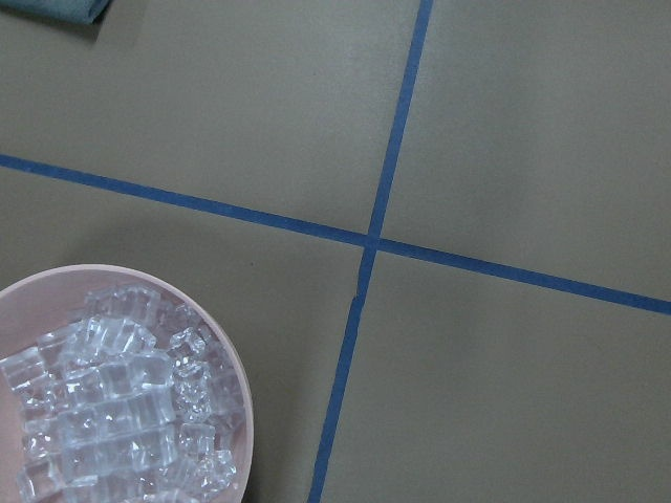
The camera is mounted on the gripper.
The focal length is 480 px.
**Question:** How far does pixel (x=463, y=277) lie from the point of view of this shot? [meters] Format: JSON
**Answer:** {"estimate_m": 0.381}

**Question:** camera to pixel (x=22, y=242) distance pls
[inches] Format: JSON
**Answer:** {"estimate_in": 15.6}

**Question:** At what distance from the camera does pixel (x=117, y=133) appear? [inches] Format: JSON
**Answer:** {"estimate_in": 15.8}

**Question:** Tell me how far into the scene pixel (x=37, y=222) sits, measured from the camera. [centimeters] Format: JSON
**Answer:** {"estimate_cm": 39.7}

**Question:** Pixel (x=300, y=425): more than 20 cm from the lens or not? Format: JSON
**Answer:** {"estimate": true}

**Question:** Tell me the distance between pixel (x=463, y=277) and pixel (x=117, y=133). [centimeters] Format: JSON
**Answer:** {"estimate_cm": 30.6}

